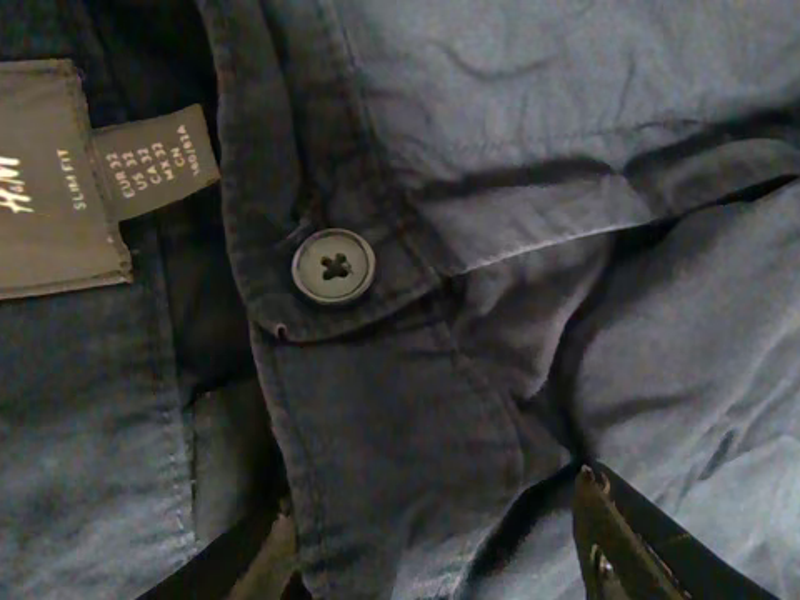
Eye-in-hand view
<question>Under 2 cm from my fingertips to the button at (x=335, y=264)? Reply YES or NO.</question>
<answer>NO</answer>
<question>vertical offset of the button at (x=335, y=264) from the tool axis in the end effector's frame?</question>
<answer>up by 3.1 cm</answer>
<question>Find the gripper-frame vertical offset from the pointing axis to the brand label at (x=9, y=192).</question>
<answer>up by 4.9 cm</answer>
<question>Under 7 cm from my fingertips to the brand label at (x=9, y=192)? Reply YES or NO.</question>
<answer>NO</answer>
